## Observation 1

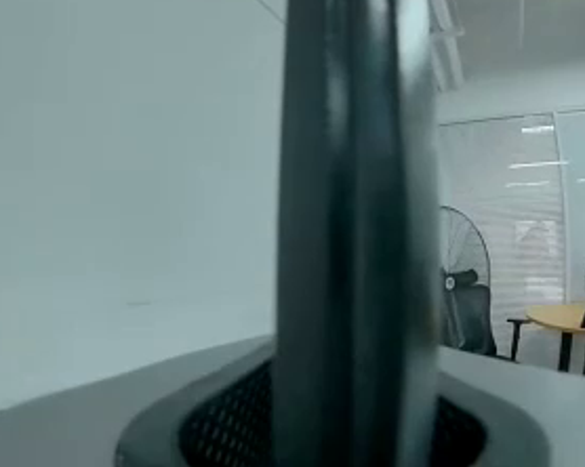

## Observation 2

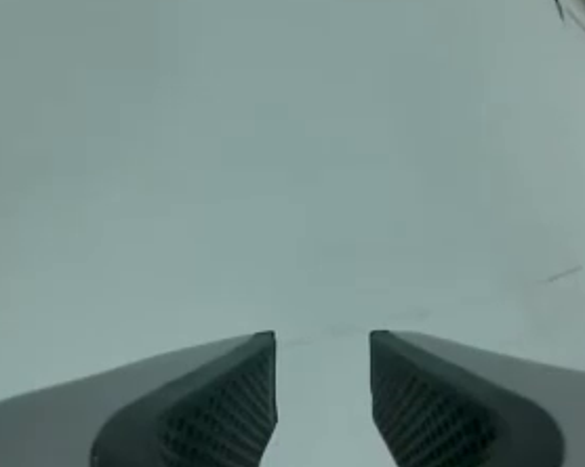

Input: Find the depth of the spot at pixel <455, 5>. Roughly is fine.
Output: 2 feet.
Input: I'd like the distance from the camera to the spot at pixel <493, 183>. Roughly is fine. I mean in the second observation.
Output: 2 feet.
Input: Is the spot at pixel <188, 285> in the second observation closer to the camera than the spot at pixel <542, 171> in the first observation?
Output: Yes.
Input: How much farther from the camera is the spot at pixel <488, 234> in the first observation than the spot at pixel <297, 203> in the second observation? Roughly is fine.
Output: 7 feet.
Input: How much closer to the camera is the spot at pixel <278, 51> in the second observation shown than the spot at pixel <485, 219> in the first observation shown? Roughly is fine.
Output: 7 feet.
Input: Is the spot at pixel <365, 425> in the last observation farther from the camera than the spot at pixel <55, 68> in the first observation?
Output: No.
